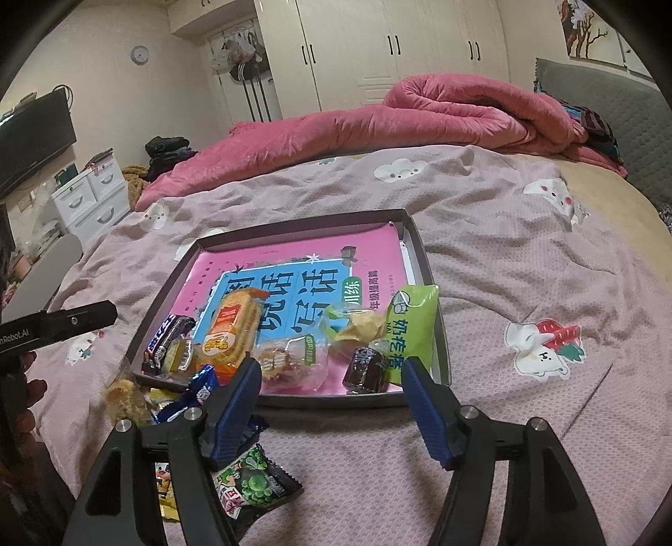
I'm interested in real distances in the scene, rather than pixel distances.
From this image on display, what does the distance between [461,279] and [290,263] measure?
0.19 m

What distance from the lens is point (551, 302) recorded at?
0.19 metres

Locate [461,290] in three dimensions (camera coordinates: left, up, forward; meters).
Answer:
(-0.120, 0.003, 0.221)

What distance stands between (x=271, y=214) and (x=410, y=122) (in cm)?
49.1

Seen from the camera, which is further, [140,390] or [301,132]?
[301,132]

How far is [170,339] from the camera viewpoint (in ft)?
0.74

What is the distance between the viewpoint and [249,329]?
0.730ft

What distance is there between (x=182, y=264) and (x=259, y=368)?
27.8 cm

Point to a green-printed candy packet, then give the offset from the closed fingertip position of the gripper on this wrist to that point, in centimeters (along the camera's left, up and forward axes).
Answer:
(251, 483), offset (5.4, -8.5, -0.3)

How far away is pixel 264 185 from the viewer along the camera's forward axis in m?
0.47

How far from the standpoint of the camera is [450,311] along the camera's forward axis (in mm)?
212

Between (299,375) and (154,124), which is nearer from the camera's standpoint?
(299,375)

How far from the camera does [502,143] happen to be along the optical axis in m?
0.55

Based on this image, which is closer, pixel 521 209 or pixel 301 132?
pixel 521 209

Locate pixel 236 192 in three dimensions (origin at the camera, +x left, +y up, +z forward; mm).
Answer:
(194, 203, 465)

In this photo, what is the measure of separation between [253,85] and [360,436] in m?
3.46

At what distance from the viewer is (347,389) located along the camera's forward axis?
16.7 cm

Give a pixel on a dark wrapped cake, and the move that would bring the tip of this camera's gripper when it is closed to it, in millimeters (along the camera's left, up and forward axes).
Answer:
(365, 371), offset (-20, -14, 31)

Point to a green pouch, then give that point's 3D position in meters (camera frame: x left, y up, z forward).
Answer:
[412,324], at (-0.057, -0.022, 0.179)

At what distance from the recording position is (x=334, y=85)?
1.82 metres
